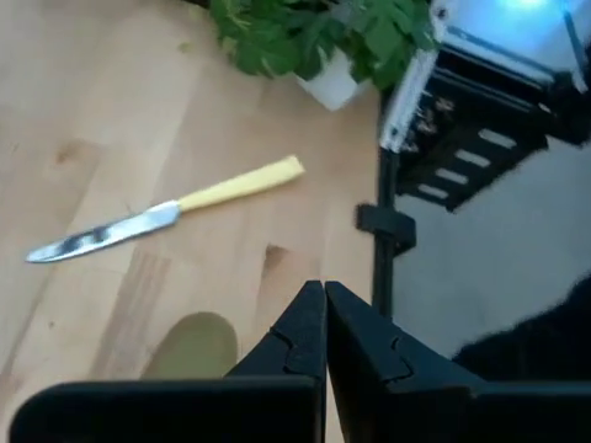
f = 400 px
viewer distance to the spot at pixel (95, 371) (cm) = 24
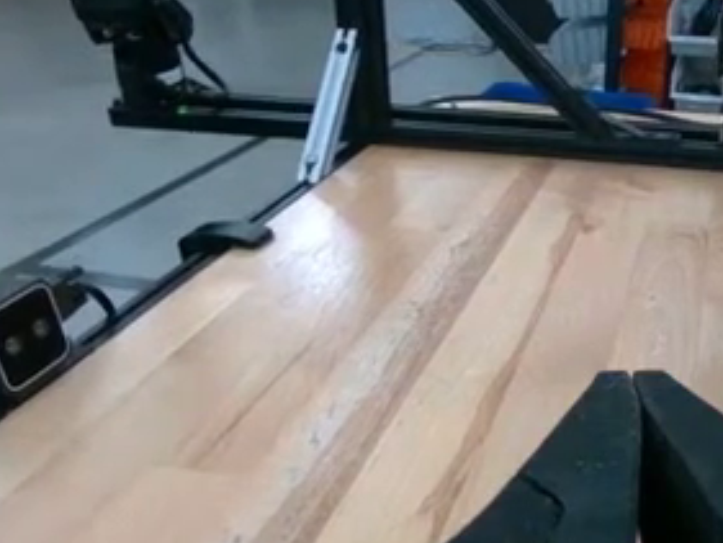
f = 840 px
viewer distance to the spot at pixel (567, 24) (cm) = 281
